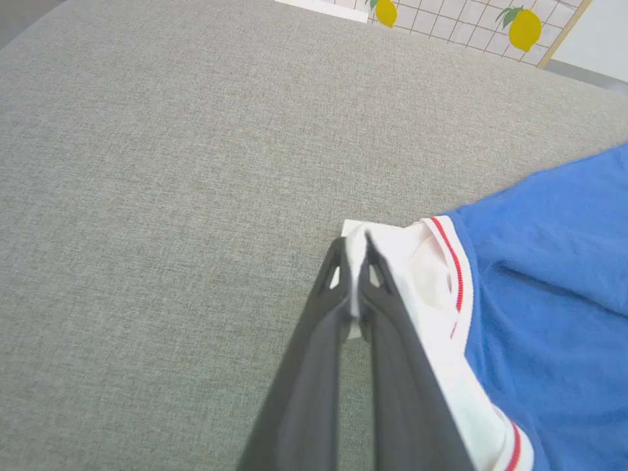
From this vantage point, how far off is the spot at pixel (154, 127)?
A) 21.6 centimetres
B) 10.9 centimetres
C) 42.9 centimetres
A

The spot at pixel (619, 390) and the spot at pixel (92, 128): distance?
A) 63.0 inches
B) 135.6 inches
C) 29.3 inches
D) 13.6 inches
D

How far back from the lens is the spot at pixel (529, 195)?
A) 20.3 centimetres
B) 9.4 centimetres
A

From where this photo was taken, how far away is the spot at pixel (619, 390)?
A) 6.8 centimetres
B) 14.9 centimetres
B

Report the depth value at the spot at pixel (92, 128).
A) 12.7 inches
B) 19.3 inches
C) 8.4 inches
C

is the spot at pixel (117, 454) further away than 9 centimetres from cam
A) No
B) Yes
B

